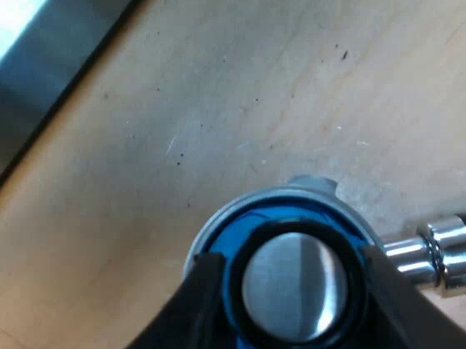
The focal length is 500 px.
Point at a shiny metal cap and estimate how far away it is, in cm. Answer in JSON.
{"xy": [295, 284], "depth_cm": 8.4}
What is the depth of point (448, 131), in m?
0.19
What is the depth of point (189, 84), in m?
0.18
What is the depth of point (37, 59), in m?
0.14
